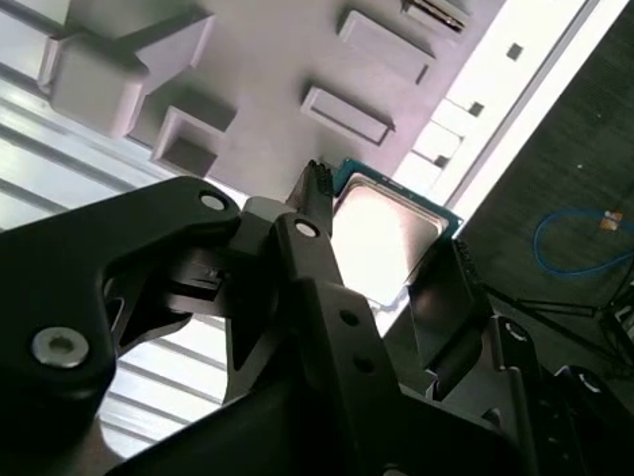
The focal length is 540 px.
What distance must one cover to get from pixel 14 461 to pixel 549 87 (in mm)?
343

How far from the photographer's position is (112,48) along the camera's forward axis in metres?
0.20

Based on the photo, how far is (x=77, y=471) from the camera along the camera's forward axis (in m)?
0.06

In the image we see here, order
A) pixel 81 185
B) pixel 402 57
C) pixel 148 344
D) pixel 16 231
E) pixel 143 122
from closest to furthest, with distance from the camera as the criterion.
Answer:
pixel 16 231
pixel 402 57
pixel 143 122
pixel 81 185
pixel 148 344

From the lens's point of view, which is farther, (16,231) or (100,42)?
(100,42)

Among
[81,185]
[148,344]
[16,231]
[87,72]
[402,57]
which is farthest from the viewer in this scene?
[148,344]

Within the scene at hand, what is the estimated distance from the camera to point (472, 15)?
307 mm

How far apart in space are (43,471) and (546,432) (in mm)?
72

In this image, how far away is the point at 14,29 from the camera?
0.33 m

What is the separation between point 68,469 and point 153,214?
0.153 ft

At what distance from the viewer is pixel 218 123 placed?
0.32m

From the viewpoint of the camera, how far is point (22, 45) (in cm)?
33.8

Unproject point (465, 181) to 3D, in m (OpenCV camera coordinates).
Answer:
(0.102, -0.038, 0.363)

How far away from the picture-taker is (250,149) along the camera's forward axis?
1.160 feet

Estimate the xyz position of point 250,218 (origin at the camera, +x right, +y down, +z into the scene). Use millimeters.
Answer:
(-14, -4, 118)

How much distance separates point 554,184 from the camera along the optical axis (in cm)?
124.2

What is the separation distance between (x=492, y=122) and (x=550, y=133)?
3.127 ft

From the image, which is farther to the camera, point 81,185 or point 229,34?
point 81,185

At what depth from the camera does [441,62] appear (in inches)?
12.54

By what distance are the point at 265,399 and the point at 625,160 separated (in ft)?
4.43

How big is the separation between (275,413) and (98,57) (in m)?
0.17

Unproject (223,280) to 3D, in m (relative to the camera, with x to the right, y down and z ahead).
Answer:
(-0.019, 0.009, 0.108)

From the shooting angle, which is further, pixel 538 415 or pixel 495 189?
pixel 495 189
